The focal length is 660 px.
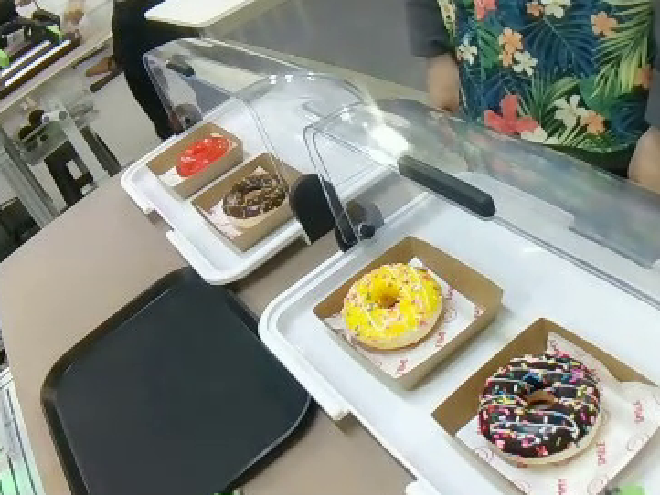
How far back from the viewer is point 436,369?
0.561 meters

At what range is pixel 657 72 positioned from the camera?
536mm

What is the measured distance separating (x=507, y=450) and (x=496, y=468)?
2.2 cm

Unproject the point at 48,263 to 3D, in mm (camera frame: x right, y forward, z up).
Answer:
(-461, 1012, -20)

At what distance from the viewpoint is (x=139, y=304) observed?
2.661ft

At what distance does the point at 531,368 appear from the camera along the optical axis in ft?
1.573

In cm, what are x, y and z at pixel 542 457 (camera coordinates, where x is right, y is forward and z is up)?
(14.9, 43.3, -14.9)

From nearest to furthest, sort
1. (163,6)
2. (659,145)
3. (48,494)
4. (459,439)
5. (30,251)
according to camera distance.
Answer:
(459,439)
(659,145)
(48,494)
(30,251)
(163,6)

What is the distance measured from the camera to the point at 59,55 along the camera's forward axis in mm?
1968

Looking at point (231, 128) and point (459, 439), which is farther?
point (231, 128)

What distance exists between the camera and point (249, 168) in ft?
3.034

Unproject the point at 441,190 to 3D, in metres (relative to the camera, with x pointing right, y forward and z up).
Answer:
(0.074, 0.435, 0.038)

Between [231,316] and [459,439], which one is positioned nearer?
[459,439]

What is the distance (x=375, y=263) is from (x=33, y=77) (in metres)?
1.712

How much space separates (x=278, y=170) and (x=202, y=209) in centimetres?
12.0

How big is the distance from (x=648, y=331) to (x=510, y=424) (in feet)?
0.520

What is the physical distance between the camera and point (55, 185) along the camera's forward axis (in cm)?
265.4

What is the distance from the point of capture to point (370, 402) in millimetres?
559

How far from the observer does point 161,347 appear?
73.6 centimetres

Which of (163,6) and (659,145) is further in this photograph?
(163,6)

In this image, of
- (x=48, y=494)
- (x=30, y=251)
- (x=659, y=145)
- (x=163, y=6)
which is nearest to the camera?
(x=659, y=145)

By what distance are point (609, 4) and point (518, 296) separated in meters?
0.293

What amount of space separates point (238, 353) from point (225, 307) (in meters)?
0.080
